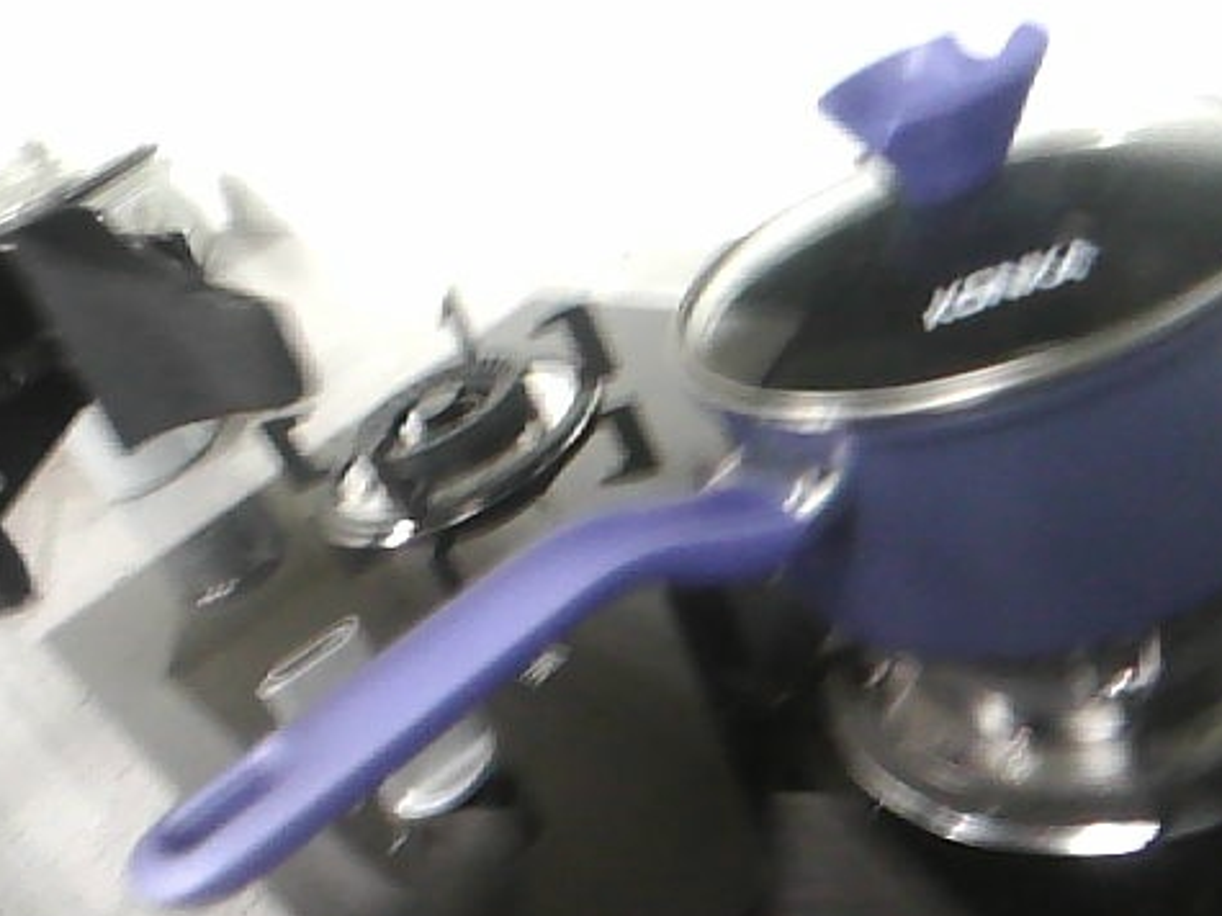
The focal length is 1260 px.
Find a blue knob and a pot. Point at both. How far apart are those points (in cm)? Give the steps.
Blue knob: pixel (940, 104), depth ≈ 27.3 cm
Pot: pixel (1076, 454), depth ≈ 26.6 cm
Gap across the image ≈ 8.1 cm
Depth gap = 27.3 - 26.6 = 0.7 cm
Distance = √(gap across the image² + depth gap²) = √(8.1² + 0.7²) = 8.1 cm
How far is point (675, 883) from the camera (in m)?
0.402
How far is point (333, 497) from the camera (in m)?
0.740
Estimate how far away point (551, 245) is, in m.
1.034
